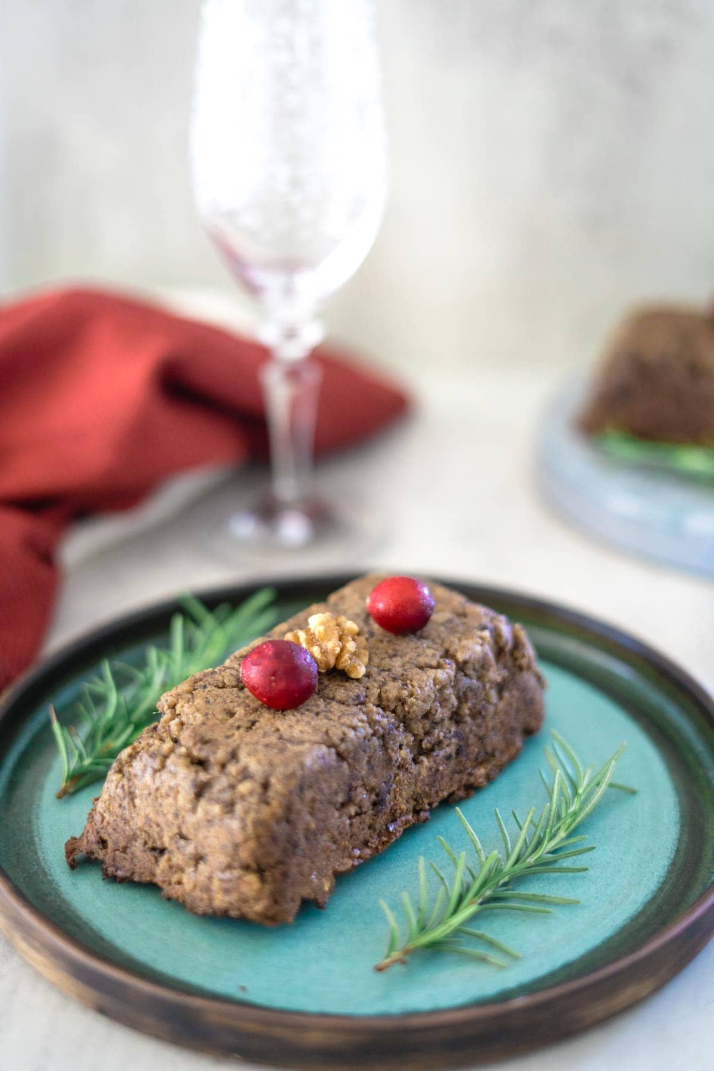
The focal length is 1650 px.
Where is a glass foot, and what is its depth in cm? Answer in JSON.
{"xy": [296, 535], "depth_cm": 58.1}
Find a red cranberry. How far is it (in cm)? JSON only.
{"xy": [279, 674], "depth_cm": 38.0}
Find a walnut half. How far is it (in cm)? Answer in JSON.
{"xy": [333, 644], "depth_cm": 39.7}
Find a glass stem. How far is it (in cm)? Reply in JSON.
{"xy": [293, 412], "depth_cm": 62.1}
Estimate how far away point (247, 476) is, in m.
0.638
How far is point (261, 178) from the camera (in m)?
0.502
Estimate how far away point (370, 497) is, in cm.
62.0
